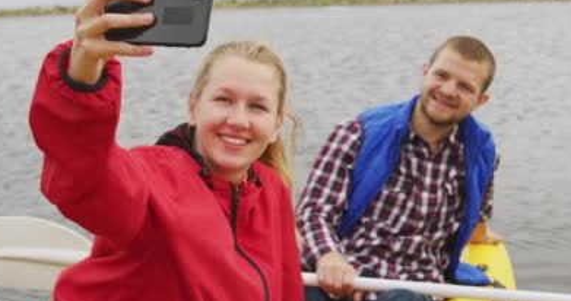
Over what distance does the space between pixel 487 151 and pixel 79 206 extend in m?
2.19

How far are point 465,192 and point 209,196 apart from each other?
1649 mm

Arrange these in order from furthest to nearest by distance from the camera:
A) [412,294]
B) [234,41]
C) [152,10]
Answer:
[412,294] → [234,41] → [152,10]

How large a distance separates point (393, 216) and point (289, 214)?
39.0 inches

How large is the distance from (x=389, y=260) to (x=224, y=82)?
4.78ft

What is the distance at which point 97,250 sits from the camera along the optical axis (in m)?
2.11

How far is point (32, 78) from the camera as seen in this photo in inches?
628

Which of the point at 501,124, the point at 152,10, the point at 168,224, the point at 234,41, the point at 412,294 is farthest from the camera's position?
the point at 501,124

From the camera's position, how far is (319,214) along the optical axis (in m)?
3.45

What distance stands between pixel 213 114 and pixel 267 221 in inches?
14.6

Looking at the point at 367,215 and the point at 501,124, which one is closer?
the point at 367,215

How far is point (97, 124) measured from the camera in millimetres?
1687

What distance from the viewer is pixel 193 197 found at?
2.12 m

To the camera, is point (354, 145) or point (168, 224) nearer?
point (168, 224)

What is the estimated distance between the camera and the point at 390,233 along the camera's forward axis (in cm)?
344

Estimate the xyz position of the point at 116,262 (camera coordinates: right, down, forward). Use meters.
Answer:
(-0.41, 0.27, 2.06)

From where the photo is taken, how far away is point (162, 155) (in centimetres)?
214

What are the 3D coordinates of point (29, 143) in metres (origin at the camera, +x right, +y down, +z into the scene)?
(-2.99, -0.08, 9.86)

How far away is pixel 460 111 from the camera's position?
3.39m

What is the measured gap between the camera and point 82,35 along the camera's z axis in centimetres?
162

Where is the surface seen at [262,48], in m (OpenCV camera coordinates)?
(-0.06, -0.28, 2.34)

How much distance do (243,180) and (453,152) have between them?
1.43 metres

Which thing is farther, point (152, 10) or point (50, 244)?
point (50, 244)
